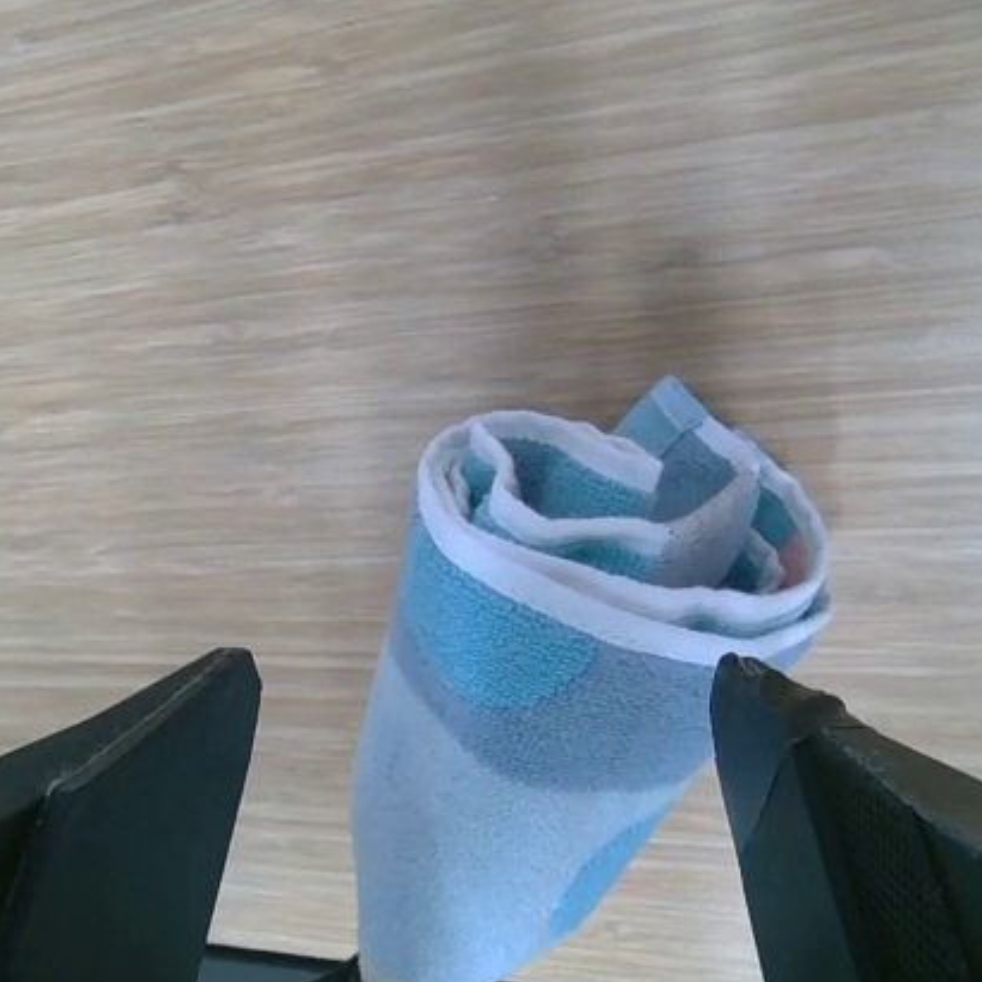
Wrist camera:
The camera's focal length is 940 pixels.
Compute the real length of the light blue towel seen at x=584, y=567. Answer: 13.5 cm
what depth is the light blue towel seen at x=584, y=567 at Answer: 16.2 cm
